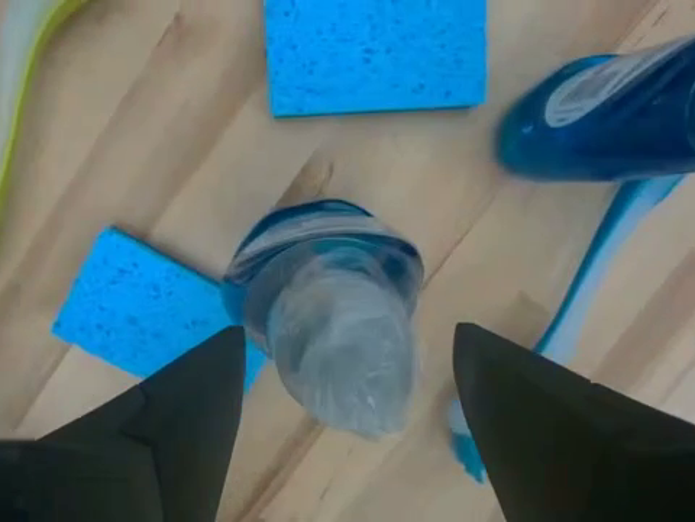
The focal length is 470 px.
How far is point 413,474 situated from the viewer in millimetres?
283

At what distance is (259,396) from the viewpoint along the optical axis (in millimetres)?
260

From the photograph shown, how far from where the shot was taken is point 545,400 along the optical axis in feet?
0.244

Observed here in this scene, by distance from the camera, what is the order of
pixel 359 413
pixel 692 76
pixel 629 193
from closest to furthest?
pixel 359 413 → pixel 692 76 → pixel 629 193

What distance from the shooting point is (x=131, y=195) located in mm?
231

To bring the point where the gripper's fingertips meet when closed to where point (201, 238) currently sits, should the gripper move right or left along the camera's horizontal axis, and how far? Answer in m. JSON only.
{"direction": "left", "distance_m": 0.078}

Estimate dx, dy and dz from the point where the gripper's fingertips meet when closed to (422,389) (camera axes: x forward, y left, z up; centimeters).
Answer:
(16.4, -4.1, -5.4)

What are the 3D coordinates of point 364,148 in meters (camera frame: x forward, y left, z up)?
(0.243, -0.008, 0.057)

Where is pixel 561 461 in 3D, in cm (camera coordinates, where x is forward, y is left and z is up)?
(7.1, -3.1, -3.0)

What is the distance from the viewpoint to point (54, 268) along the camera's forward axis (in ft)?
0.762

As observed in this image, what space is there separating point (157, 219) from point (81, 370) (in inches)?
3.71

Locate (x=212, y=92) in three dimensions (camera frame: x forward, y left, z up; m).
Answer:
(0.227, 0.067, 0.083)

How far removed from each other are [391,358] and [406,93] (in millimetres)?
166

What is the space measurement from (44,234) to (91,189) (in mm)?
35

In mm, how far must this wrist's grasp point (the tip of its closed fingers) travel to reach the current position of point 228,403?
34

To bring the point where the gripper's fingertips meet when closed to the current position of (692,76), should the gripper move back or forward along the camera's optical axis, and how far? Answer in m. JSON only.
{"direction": "forward", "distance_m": 0.035}

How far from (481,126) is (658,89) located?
0.325 ft

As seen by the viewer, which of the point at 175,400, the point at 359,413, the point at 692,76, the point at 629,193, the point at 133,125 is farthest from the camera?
the point at 629,193

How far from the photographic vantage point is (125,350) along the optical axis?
0.763 feet

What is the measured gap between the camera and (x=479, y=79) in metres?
0.229

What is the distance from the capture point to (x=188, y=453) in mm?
66

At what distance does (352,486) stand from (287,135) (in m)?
0.205

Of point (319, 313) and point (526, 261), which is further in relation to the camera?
point (526, 261)

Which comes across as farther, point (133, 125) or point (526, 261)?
point (526, 261)

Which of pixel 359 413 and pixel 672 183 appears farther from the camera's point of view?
pixel 672 183

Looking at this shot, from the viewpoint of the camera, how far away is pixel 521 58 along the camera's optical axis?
244mm

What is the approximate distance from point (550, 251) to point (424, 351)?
0.088 m
